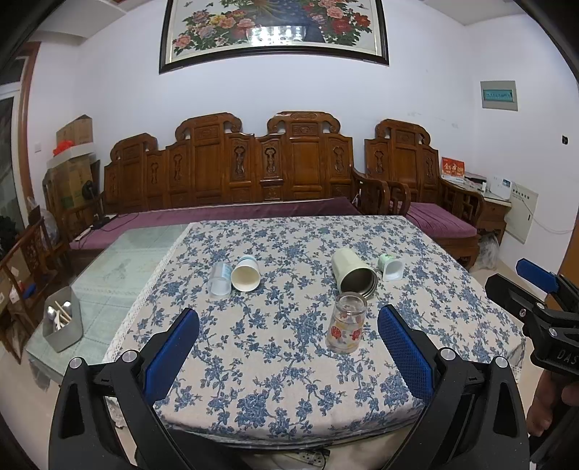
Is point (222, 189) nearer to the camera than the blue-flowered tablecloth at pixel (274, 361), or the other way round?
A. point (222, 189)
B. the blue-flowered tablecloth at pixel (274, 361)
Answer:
B. the blue-flowered tablecloth at pixel (274, 361)
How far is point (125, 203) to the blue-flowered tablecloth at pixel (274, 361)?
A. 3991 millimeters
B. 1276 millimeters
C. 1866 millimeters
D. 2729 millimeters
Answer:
C. 1866 millimeters
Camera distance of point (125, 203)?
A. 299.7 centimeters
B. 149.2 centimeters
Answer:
B. 149.2 centimeters
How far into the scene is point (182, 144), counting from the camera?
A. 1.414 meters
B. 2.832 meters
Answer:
A. 1.414 meters
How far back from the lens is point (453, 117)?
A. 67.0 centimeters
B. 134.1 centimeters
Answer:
B. 134.1 centimeters
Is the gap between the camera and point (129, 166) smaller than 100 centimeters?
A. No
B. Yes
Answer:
A. No
